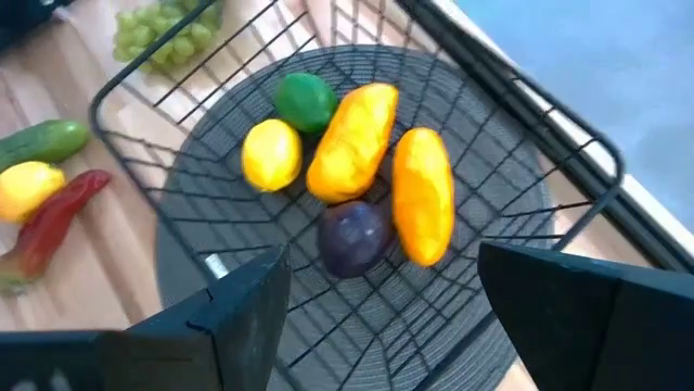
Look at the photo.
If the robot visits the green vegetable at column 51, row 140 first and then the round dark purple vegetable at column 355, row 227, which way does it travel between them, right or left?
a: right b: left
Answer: a
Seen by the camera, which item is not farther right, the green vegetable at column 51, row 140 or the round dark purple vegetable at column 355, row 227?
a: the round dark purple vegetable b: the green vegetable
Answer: b
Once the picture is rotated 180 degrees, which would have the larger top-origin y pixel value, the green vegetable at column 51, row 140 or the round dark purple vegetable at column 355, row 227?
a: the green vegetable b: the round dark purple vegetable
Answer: a
